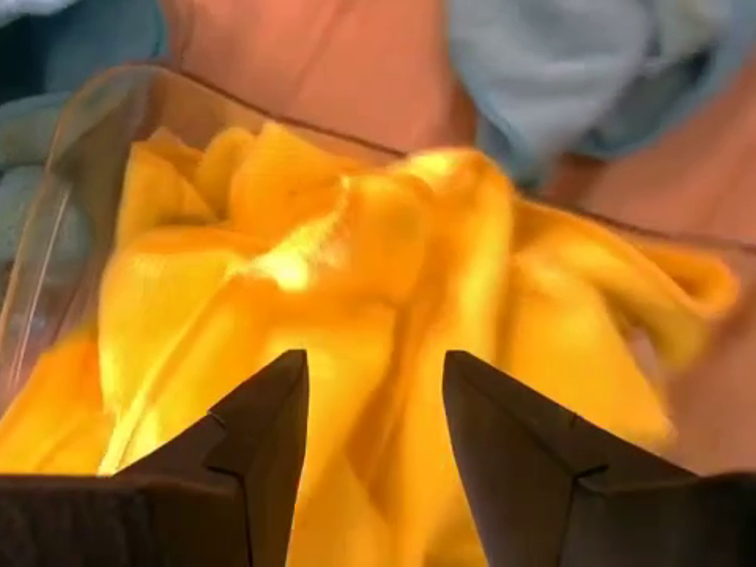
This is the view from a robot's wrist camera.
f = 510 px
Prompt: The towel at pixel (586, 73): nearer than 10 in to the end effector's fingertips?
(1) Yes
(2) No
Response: 1

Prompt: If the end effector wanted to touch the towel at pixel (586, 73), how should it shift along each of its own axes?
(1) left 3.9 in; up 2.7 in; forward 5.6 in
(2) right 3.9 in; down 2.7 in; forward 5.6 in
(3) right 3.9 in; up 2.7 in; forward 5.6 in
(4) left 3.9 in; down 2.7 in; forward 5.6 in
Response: 3

